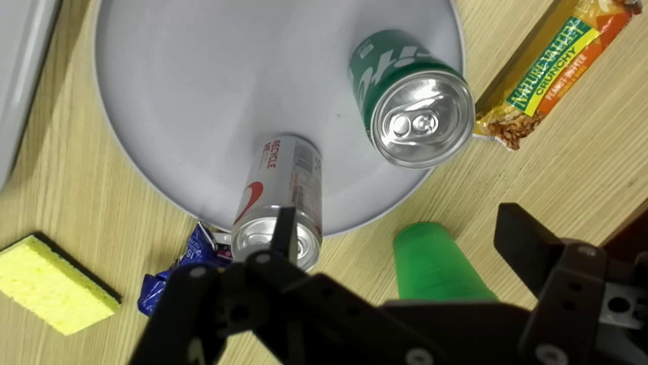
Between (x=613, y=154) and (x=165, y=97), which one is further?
(x=613, y=154)

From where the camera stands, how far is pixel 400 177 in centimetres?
31.9

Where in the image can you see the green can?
(405, 91)

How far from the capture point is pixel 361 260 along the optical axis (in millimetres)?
379

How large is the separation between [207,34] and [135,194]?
15.9 centimetres

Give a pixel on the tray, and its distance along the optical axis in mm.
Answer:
(14, 66), 262 mm

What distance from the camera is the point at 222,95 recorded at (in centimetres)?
28.1

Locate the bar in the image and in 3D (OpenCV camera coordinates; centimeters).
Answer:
[557,76], at (16.1, -7.1, 26.0)

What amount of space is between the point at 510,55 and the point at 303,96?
0.159 m

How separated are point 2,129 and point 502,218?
348mm

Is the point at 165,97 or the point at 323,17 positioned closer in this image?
the point at 323,17

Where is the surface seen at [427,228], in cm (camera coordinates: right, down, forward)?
(9.3, 4.7, 34.6)

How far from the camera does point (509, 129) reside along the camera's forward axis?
29.1cm

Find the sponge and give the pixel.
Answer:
[56, 283]

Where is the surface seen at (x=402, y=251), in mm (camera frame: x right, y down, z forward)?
(70, 68, 341)

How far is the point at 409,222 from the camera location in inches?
13.99

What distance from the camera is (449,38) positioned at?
0.850ft

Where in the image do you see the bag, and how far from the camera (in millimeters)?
(200, 249), 311 millimeters

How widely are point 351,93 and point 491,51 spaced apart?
0.108 m

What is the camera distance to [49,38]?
10.18 inches

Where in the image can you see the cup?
(435, 263)

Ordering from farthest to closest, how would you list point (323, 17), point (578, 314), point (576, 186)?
point (576, 186), point (323, 17), point (578, 314)

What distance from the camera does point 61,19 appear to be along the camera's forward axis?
252mm
